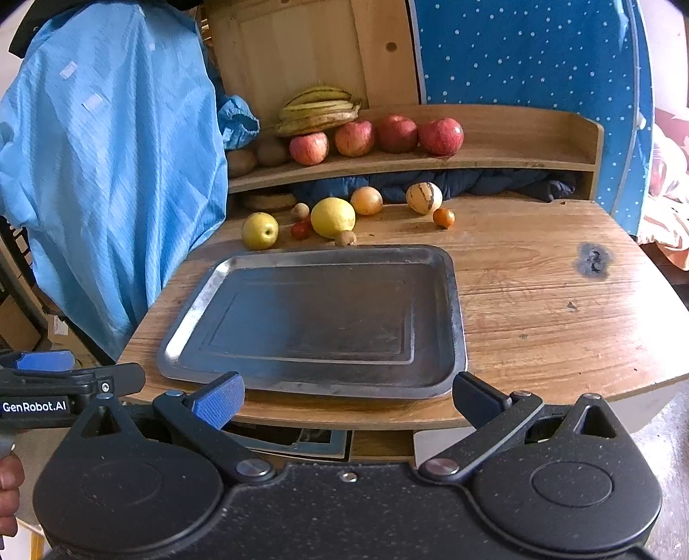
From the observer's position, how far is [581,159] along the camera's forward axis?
1.331ft

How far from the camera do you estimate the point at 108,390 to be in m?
0.136

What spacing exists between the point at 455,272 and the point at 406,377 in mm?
150

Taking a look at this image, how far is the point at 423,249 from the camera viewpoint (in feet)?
1.203

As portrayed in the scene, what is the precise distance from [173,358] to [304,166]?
36.1 cm

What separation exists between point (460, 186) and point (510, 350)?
1.003 ft

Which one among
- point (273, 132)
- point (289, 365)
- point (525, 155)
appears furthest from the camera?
point (273, 132)

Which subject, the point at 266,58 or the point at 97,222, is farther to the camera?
the point at 266,58

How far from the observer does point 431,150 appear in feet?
1.481

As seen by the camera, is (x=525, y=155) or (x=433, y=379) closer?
(x=433, y=379)

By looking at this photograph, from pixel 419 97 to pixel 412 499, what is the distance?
587 millimetres

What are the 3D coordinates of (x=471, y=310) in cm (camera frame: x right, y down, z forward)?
(12.2, 1.3, 30.2)

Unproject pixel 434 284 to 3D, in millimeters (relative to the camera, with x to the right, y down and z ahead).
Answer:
(93, -15, 339)

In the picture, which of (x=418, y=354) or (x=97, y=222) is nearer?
(x=418, y=354)

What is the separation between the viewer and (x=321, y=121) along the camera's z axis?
17.36 inches

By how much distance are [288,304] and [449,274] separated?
176mm

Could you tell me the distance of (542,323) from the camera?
0.273 m

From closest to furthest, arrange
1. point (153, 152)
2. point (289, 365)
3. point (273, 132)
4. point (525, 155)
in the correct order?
point (289, 365) → point (153, 152) → point (525, 155) → point (273, 132)

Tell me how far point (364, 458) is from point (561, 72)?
69.5 cm

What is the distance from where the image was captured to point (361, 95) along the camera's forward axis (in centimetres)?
48.8

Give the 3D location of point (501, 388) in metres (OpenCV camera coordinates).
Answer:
(0.125, 0.074, 0.235)

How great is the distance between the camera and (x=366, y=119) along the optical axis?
19.41 inches

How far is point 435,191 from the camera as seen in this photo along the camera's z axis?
0.425 metres
